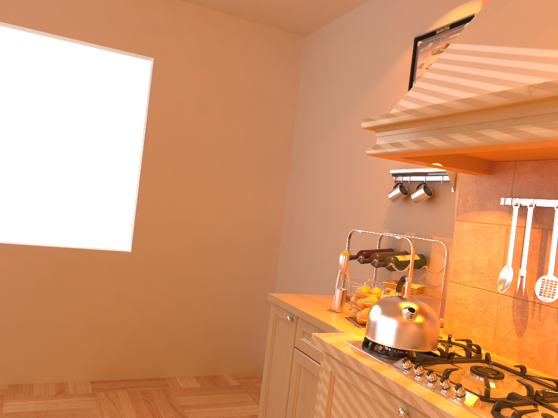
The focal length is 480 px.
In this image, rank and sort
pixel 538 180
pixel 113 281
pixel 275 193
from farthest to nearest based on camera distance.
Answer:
pixel 275 193 > pixel 113 281 > pixel 538 180

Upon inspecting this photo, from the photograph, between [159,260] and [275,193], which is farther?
[275,193]

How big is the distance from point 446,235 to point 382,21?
1.42 meters

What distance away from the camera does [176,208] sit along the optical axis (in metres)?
3.48

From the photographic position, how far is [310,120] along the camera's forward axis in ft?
11.9

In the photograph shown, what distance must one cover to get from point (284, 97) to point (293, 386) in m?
2.32

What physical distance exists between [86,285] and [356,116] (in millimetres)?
2103

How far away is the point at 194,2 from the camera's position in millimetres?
3423

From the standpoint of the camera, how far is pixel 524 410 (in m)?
1.12

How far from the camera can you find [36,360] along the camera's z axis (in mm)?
3142

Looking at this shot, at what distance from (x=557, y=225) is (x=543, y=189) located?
162 mm

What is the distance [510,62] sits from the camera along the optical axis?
133cm

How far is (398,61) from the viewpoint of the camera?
2.73m

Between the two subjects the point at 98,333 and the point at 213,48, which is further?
the point at 213,48

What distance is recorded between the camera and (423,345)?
1528 mm

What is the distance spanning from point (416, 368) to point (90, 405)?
2292mm

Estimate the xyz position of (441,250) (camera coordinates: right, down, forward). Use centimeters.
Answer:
(77, 20, 228)

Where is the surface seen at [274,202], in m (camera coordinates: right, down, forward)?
(-0.04, -0.05, 3.81)

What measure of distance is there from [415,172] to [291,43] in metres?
1.88

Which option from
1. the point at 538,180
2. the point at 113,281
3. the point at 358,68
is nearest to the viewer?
the point at 538,180

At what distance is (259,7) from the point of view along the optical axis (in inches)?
133

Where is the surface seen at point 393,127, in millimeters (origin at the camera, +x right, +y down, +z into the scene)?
(385, -277, 1630)

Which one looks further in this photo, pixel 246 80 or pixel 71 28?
pixel 246 80
